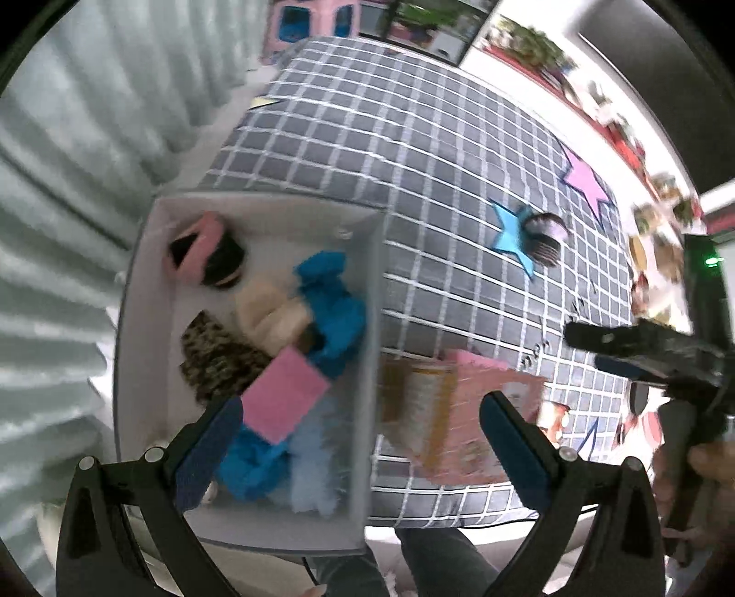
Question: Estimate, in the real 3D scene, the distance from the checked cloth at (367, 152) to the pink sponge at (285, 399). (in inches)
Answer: ~12.1 inches.

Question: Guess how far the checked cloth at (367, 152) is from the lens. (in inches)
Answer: ~12.8 inches.

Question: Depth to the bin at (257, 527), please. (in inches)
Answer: ~7.0 inches.

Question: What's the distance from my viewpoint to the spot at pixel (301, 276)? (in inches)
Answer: ~9.8 inches.

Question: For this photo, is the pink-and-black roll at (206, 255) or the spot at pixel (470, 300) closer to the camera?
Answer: The pink-and-black roll at (206, 255).

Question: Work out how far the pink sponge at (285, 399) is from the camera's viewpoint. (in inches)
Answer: ~7.9 inches.

